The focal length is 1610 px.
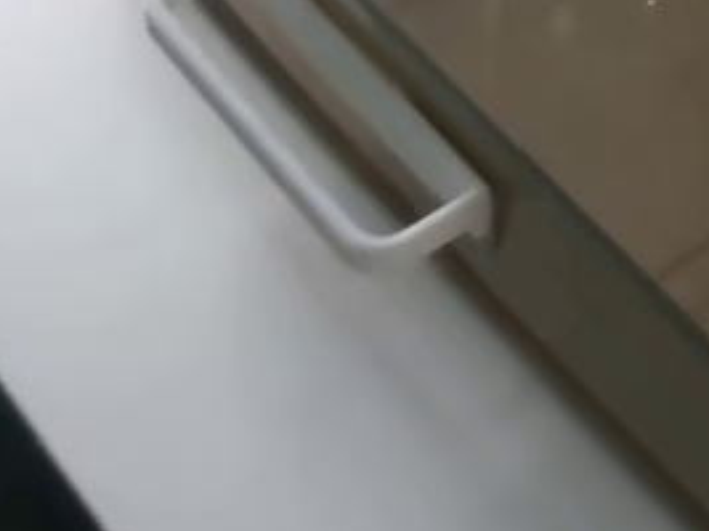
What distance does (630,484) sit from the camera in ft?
1.267

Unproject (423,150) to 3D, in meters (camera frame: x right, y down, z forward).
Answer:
(0.015, -0.025, 0.349)

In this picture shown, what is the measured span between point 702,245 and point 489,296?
0.055 meters

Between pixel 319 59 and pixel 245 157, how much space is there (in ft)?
0.220

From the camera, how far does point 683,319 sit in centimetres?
30.2

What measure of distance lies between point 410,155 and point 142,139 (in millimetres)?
118

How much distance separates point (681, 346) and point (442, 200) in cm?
6.8

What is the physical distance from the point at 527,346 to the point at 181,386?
0.088 m

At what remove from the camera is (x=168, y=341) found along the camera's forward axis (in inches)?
16.51

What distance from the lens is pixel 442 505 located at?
39.1 cm

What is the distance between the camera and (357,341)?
16.31 inches

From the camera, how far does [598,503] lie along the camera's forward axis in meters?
0.387

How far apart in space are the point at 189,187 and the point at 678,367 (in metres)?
0.172

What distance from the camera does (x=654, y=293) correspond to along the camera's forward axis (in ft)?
0.998

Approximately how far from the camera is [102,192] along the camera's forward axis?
44.2cm

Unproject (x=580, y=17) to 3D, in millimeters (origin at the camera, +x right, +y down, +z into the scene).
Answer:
(63, -69, 448)

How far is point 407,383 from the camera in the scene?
407mm

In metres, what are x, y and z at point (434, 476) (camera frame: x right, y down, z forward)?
(0.019, 0.051, 0.395)
